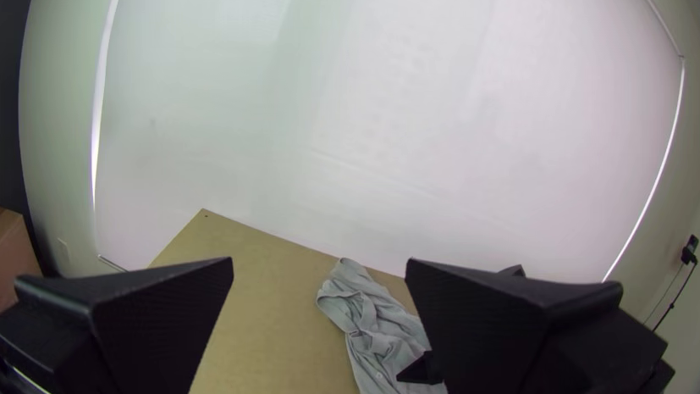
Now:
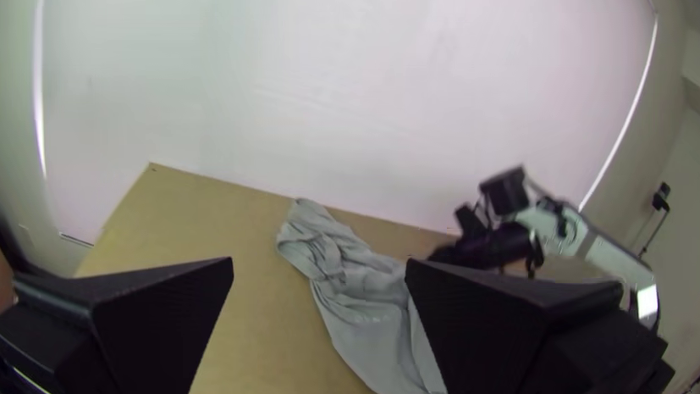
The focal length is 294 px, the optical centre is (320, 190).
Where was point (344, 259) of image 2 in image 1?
[378, 317]
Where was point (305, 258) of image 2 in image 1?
[343, 314]
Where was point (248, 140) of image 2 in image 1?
[298, 199]
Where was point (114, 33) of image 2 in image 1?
[178, 82]
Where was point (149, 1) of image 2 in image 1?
[213, 57]
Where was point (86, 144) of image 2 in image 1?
[141, 181]
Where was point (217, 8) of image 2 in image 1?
[277, 73]
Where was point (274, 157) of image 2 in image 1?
[321, 217]
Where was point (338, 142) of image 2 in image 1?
[382, 208]
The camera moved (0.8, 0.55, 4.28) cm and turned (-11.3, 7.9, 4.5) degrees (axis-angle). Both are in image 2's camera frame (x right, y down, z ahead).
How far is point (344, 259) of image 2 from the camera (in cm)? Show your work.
Same point in image 1: (378, 317)
Lens distortion: too large to triangulate
Depth ≈ 54.0 cm
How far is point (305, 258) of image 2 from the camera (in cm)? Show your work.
Same point in image 1: (343, 314)
Lens distortion: too large to triangulate
Depth ≈ 49.9 cm
